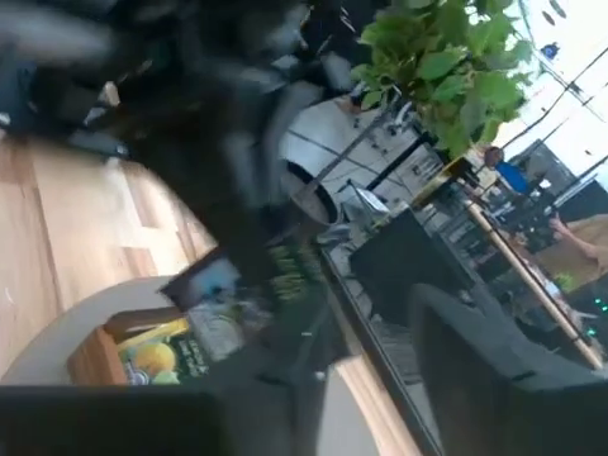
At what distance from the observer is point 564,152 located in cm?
354.7

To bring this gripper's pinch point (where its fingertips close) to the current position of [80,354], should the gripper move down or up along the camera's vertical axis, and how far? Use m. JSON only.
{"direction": "down", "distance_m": 0.070}

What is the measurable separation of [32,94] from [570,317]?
9.280 feet

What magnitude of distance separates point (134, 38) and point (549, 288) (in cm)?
289.0

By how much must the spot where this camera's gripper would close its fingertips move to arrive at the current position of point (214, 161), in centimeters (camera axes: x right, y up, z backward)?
(-5.0, 4.2, -3.7)

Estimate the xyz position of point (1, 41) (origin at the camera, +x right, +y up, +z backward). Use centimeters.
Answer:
(-7.0, 4.4, -10.1)

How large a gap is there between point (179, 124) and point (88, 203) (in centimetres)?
32.4

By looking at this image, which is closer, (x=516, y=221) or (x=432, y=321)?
(x=432, y=321)

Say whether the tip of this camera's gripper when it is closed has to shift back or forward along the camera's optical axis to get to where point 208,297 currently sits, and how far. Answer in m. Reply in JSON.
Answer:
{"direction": "forward", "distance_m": 0.070}

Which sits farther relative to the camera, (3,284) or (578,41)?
(578,41)

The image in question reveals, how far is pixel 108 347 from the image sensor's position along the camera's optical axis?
285mm

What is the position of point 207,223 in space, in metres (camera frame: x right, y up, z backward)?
(-0.036, 0.002, -0.159)

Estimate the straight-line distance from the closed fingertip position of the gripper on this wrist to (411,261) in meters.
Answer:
2.468

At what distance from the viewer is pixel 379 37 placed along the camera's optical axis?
0.471 m

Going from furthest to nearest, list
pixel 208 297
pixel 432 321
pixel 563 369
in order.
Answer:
1. pixel 208 297
2. pixel 432 321
3. pixel 563 369

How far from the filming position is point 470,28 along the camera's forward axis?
15.20 inches

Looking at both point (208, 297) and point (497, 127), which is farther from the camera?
point (497, 127)

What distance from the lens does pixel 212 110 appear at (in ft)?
0.445

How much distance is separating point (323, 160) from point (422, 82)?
3391mm

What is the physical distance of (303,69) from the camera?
0.648ft

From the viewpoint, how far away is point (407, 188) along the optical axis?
3.814 metres

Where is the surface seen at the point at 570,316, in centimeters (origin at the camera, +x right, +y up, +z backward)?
(164.9, -54.5, -239.1)

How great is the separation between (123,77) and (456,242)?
119.14 inches

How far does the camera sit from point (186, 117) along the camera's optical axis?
0.464 ft

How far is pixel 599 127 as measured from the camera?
339.6cm

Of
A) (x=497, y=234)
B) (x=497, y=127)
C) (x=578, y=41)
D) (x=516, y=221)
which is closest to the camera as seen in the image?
(x=497, y=127)

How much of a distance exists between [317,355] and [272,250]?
0.290ft
